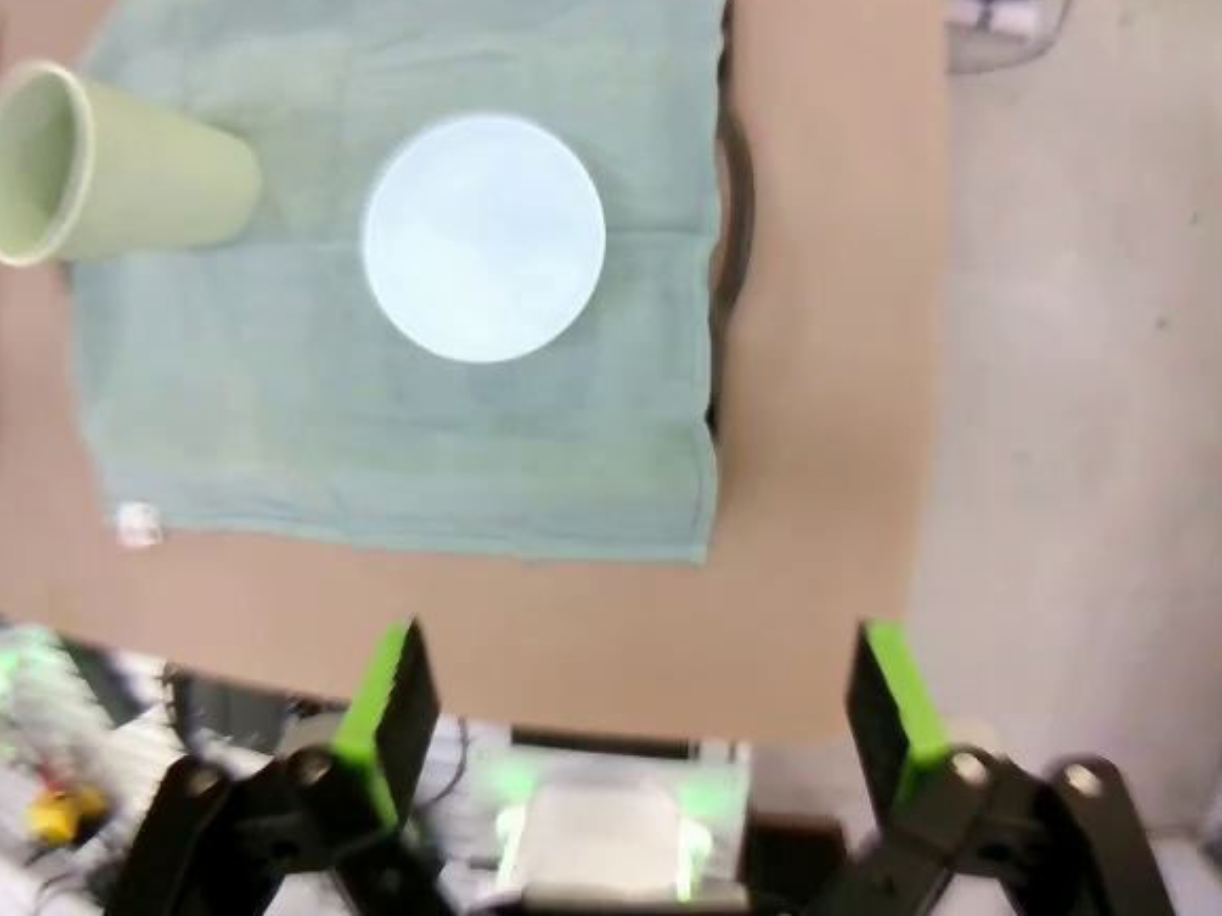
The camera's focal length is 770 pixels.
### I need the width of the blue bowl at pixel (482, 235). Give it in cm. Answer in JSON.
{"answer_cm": 11.5}

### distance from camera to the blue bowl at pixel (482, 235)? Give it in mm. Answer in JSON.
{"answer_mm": 338}

